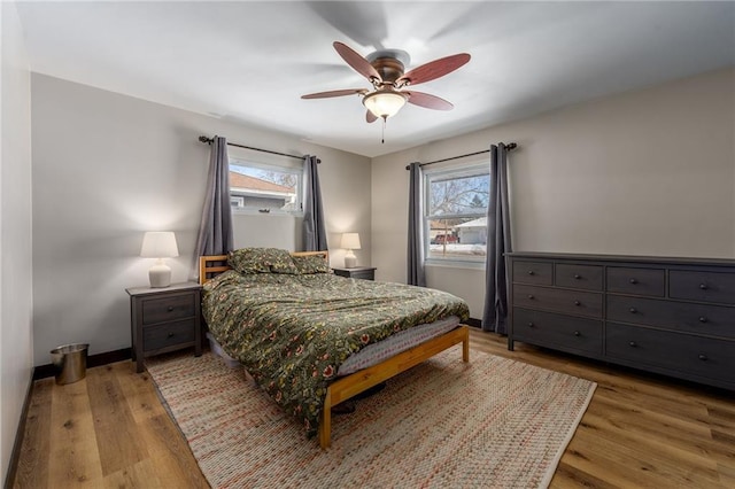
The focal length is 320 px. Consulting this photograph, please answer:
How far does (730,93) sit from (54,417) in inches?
214

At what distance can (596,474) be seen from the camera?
1.57 metres

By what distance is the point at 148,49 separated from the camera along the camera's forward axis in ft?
7.52

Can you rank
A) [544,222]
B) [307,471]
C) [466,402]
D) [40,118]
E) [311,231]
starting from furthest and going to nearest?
[311,231]
[544,222]
[40,118]
[466,402]
[307,471]

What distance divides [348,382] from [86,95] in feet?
11.0

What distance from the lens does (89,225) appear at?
2.85 meters

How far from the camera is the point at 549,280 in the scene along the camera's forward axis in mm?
2998

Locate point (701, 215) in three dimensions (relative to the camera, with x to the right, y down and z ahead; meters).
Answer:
(2.77, -0.24, 2.64)

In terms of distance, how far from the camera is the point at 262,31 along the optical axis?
210cm

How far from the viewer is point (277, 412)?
2.11 m

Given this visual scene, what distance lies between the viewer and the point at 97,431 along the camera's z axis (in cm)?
191

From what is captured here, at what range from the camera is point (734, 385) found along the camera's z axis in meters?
2.19

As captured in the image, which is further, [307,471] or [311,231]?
[311,231]

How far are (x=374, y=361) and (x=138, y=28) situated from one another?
2646mm

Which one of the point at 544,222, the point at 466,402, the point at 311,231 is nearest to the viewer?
the point at 466,402

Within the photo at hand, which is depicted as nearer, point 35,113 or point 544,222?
point 35,113

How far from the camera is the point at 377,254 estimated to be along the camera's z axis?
208 inches

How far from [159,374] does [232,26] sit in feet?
8.91

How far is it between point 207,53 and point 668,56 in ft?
11.2

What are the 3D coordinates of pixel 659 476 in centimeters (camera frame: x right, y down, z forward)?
(143, 114, 155)

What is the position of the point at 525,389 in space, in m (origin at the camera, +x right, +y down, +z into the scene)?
(1.20, 1.10, 2.42)

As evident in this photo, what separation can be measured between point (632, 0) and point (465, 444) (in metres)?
2.70

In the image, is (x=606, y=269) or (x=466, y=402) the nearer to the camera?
(x=466, y=402)
